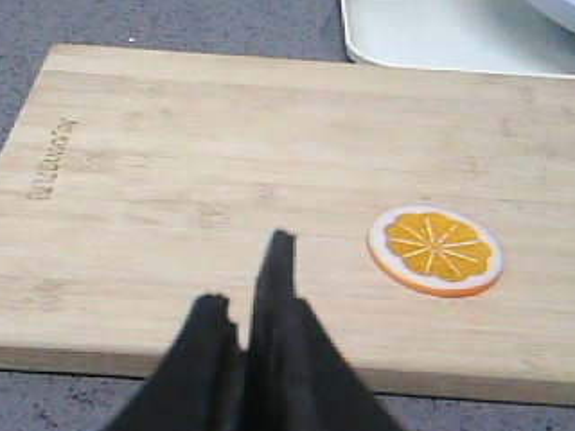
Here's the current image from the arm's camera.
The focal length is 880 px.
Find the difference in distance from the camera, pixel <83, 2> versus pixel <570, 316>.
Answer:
23.6 cm
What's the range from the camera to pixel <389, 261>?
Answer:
37.6 cm
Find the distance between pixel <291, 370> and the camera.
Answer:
9.8 cm
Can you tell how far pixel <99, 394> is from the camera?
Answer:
33.4 cm
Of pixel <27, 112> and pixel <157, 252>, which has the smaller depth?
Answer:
Pixel <157, 252>
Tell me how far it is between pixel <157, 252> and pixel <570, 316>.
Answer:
17.2 cm
